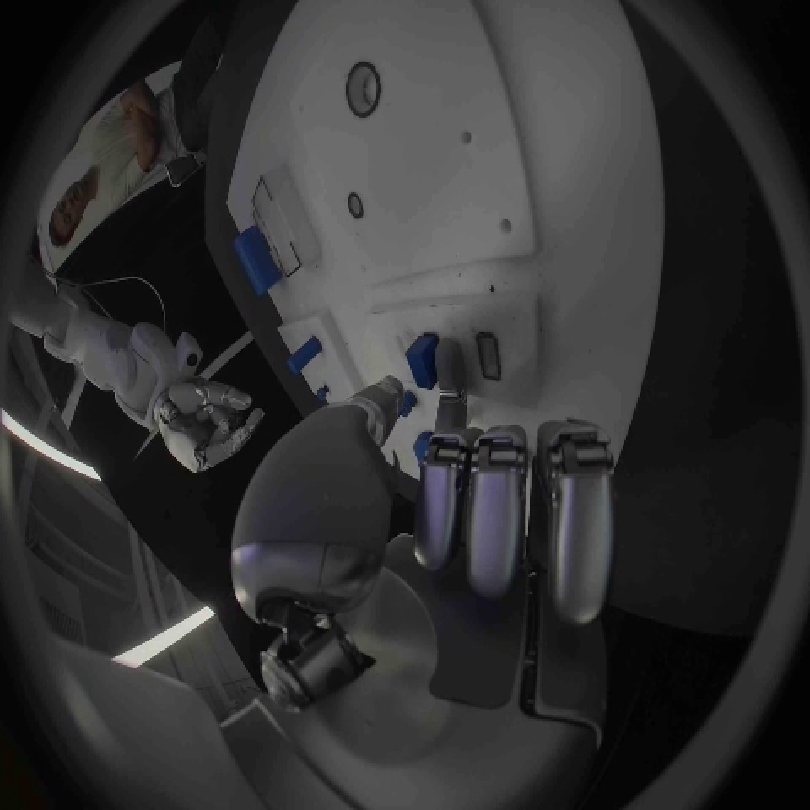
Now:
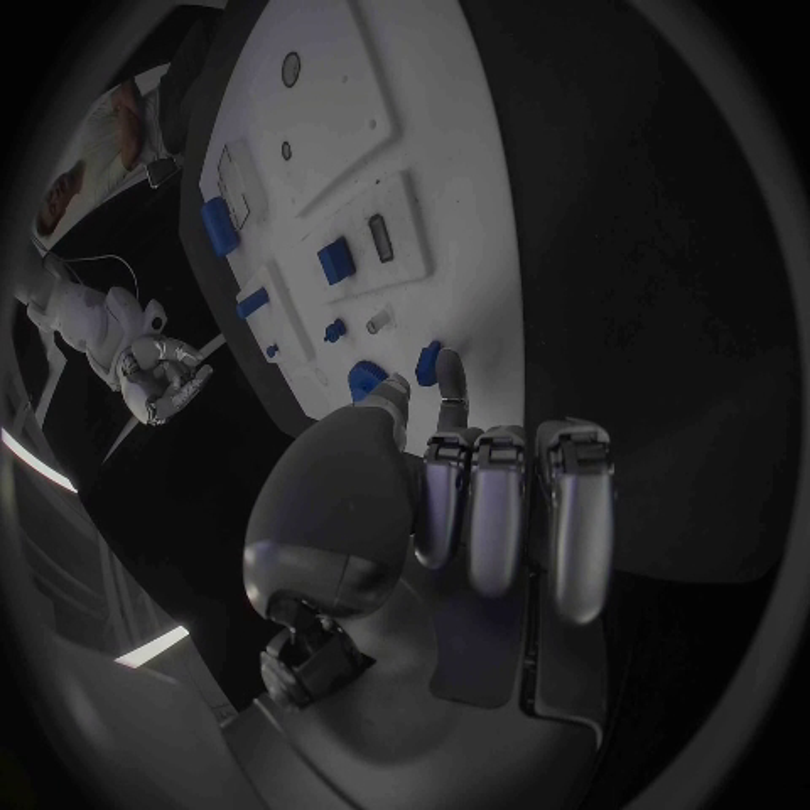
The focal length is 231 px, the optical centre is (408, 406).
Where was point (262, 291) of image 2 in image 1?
[314, 340]
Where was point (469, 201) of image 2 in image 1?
[602, 357]
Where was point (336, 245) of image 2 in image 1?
[430, 349]
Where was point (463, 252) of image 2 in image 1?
[579, 396]
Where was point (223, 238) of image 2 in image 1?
[264, 278]
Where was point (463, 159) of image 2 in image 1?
[609, 313]
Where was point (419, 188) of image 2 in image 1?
[547, 319]
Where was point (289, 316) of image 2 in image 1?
[347, 371]
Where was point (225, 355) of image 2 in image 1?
[255, 350]
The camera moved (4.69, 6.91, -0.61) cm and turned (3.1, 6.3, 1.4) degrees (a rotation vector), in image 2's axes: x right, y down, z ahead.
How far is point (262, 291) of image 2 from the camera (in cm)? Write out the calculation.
Match in image 1: (314, 340)
Lens distortion: too large to triangulate
Depth ≈ 22.9 cm
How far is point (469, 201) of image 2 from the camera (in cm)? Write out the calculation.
Match in image 1: (602, 357)
Lens distortion: too large to triangulate
Depth ≈ 9.8 cm
